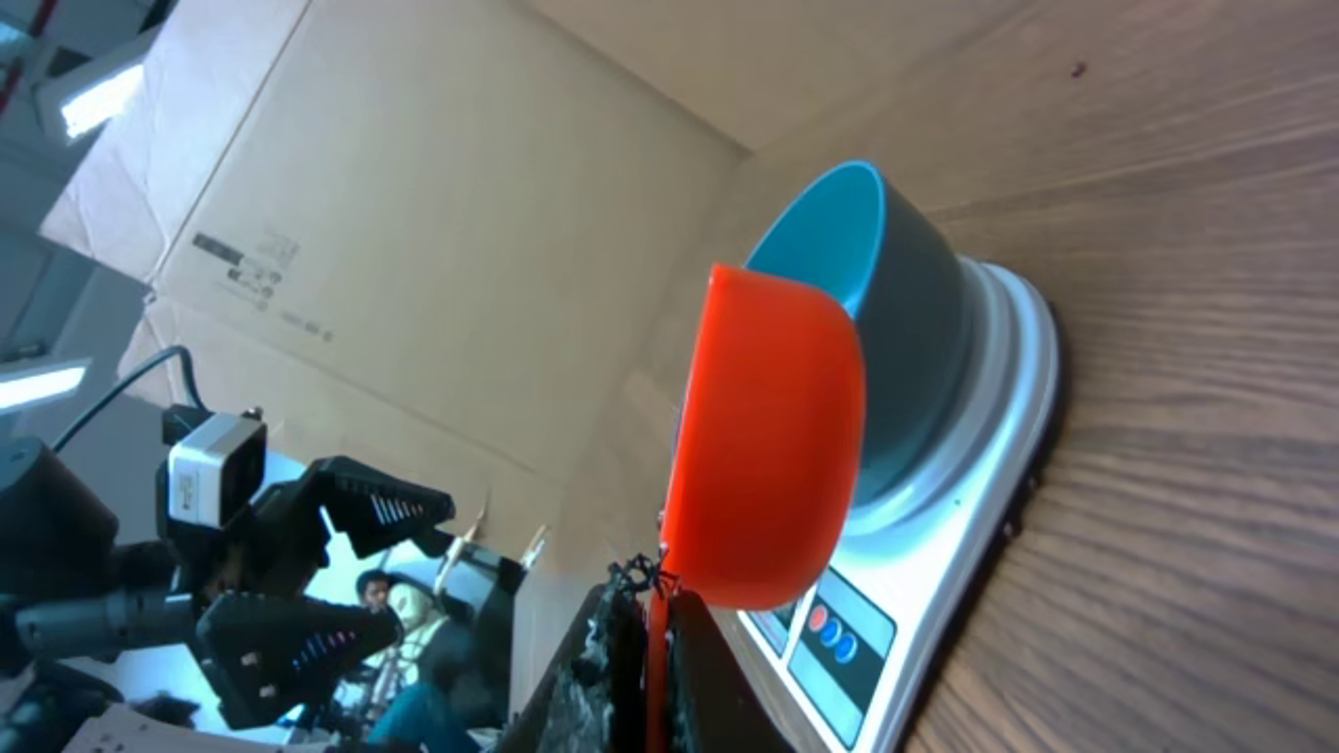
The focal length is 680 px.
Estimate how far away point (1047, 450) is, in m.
0.265
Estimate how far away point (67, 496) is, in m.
0.327
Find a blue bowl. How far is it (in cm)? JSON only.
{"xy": [852, 243], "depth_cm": 34.8}
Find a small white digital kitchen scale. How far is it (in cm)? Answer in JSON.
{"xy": [848, 641], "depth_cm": 28.9}
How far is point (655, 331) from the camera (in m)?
1.081
